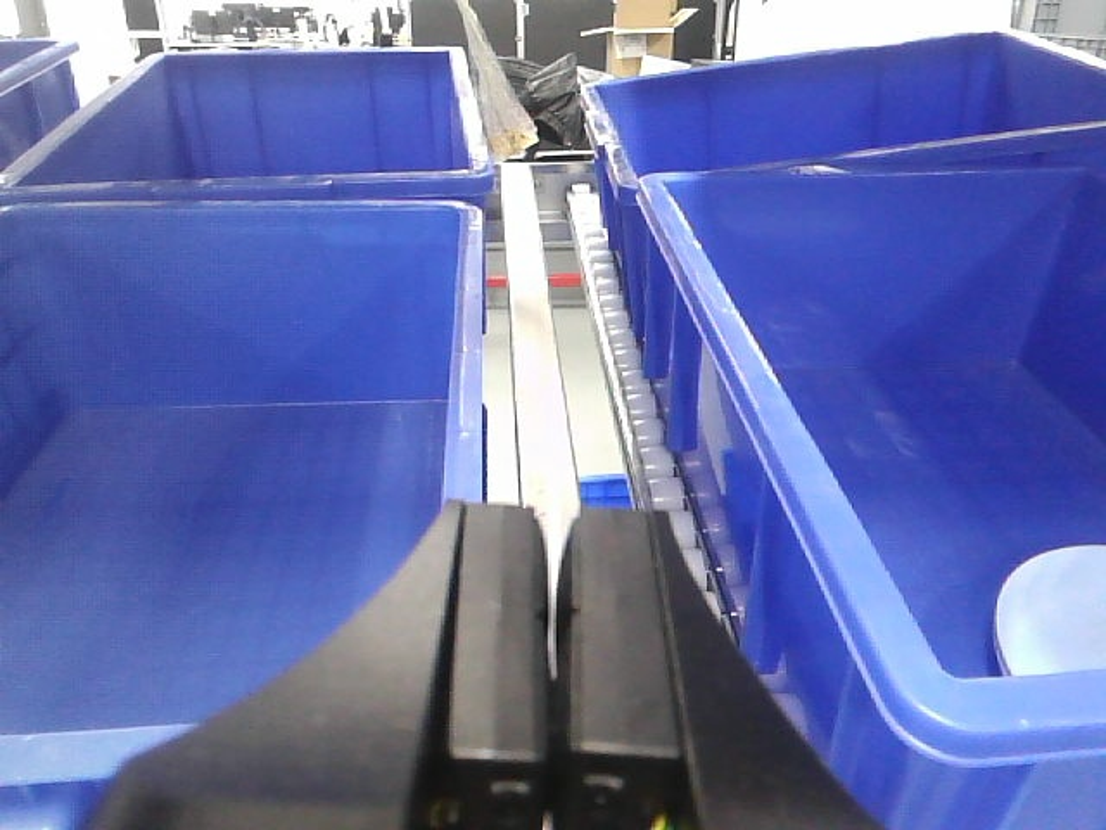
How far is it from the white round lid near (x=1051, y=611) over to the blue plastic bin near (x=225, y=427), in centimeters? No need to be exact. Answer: 53
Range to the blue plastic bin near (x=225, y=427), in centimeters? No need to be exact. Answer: 61
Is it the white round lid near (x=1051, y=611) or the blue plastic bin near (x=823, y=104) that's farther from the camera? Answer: blue plastic bin
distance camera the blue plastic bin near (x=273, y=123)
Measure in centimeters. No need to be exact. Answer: 96
